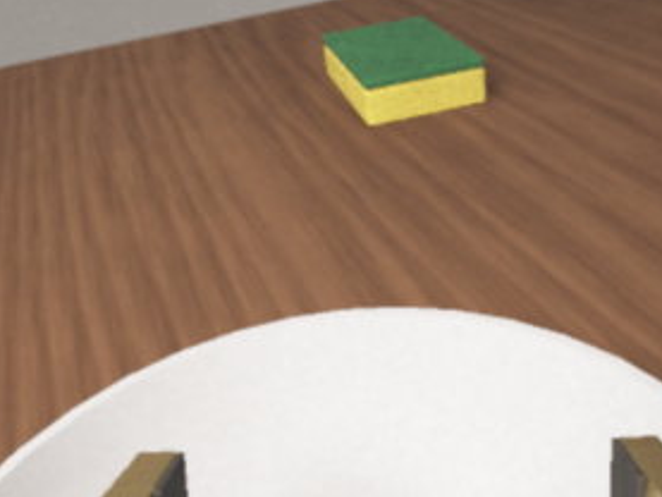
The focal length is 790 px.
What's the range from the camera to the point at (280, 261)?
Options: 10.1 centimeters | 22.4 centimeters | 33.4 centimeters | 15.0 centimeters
33.4 centimeters
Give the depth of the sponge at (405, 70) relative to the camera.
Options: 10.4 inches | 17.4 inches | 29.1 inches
17.4 inches
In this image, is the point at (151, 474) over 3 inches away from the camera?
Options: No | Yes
Yes
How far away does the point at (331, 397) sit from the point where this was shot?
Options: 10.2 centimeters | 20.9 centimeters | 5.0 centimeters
20.9 centimeters
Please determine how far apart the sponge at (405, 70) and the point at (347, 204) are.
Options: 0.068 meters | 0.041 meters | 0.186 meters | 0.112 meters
0.112 meters
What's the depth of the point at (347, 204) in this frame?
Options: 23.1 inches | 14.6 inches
14.6 inches
